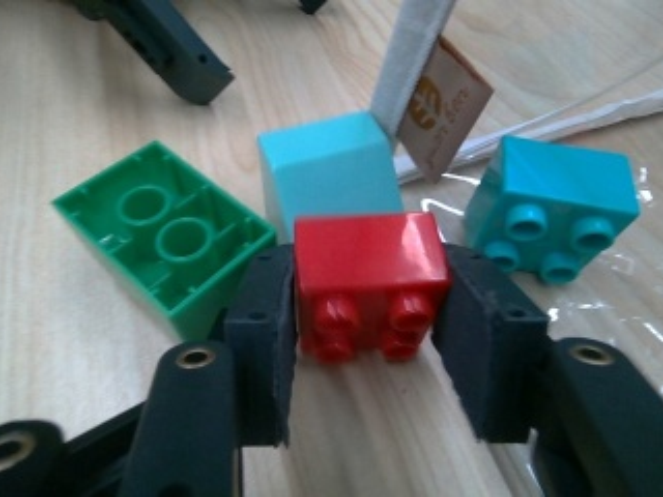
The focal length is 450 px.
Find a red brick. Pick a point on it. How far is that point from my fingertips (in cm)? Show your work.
Where the fingertips would meet: pixel (364, 275), depth ≈ 11.2 cm
Red brick: pixel (369, 282), depth ≈ 7.7 cm
Forward = object depth − fingertip depth = 7.7 − 11.2 = -3.5 cm
Right of the fingertips ≈ -0.2 cm
Down from the fingertips ≈ -0.1 cm
Total distance = √(forward² + right² + down²) = √((-3.5)² + (-0.2)² + (-0.1)²) = 3.5 cm
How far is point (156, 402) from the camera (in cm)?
5.7
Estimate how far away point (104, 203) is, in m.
0.115
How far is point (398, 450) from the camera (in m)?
0.101
